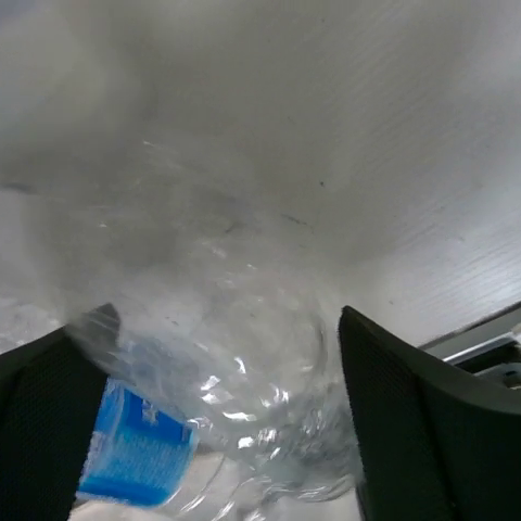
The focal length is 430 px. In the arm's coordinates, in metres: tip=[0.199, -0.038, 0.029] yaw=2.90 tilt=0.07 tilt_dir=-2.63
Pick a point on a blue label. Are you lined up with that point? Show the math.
Blue label: pixel (140, 450)
Spot straight below the gripper: (226, 266)
Error right in the picture ≈ -0.036 m
Error up in the picture ≈ -0.054 m
Picture right, in the arm's axes = (cos(yaw), sin(yaw)) = (cos(2.90), sin(2.90)) = (-0.971, 0.239)
Picture up, in the arm's axes = (-sin(yaw), cos(yaw)) = (-0.239, -0.971)
Move = error right × picture right + error up × picture up = -0.036 × (-0.971, 0.239) + (-0.054) × (-0.239, -0.971) = (0.048, 0.044) m
New position = tip + move = (0.199, -0.038) + (0.048, 0.044) = (0.247, 0.006) m
Distance to move = √(0.048² + 0.044²) = 0.065 m
Lined up (within 0.02 m)? 0.065 ≥ 0.02, so no
